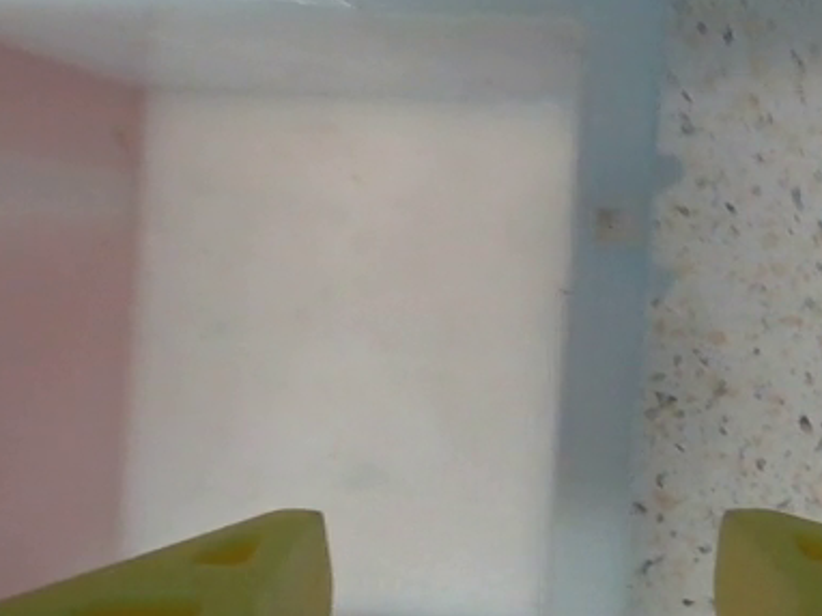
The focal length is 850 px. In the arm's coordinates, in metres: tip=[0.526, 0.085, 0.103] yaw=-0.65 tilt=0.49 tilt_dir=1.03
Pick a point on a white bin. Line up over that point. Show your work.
White bin: at (603, 358)
Where the gripper would land: (527, 513)
Offset right in the image ≈ 0.010 m
Offset up in the image ≈ 0.020 m
Image right, in the arm's axes = (cos(yaw), sin(yaw)) = (cos(-0.65), sin(-0.65)) = (0.796, -0.605)
Image up, in the arm's axes = (-sin(yaw), cos(yaw)) = (0.605, 0.796)
Move = offset right × image right + offset up × image up = 0.010 × (0.796, -0.605) + 0.020 × (0.605, 0.796) = (0.020, 0.010) m
Target = tip + move = (0.526, 0.085) + (0.020, 0.010) = (0.546, 0.095) m
Length of the move = √(0.020² + 0.010²) = 0.022 m
Lined up already (within 0.02 m)? 0.022 ≥ 0.02, so no
